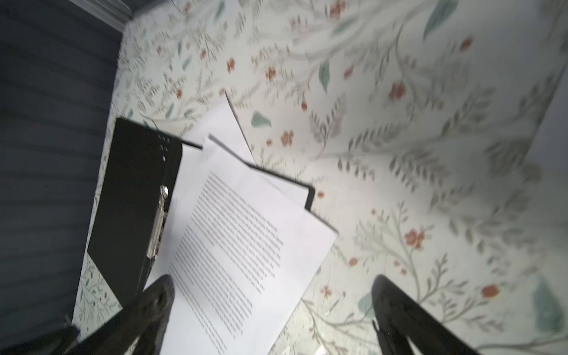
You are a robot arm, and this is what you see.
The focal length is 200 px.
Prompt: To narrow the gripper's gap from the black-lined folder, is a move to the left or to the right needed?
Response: left

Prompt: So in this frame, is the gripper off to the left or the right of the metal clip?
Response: right

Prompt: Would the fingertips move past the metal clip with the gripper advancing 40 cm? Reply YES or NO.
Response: YES

